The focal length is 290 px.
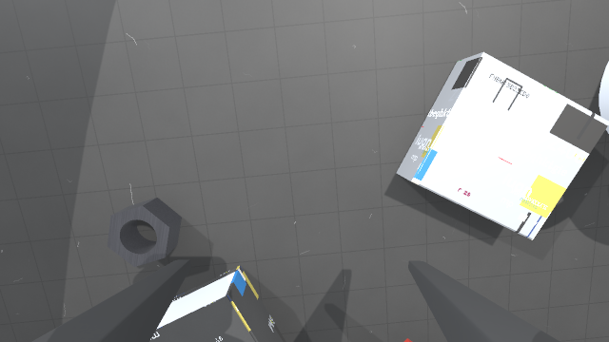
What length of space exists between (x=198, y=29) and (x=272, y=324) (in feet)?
0.598

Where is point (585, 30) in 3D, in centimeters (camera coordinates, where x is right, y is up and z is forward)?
(15.7, 7.8, 16.0)

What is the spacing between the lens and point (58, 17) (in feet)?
0.501

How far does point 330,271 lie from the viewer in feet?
0.602

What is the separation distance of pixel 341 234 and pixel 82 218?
0.158 metres

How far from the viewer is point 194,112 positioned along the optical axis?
163mm

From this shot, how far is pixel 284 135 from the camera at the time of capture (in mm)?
167

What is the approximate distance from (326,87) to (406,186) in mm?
76

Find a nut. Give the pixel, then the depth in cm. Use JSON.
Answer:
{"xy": [135, 242], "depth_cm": 16.8}

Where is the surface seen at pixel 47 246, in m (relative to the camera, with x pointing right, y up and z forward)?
(-0.159, -0.047, 0.176)

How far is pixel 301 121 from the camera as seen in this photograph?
0.166m

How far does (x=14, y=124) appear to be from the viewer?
162 mm

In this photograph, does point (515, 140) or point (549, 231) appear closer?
point (515, 140)

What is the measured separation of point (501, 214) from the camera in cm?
15.2

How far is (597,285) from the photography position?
189mm

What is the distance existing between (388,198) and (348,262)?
0.049 m

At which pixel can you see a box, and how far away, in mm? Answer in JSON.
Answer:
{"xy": [501, 144], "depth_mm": 145}

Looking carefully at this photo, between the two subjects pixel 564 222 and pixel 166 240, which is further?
pixel 564 222
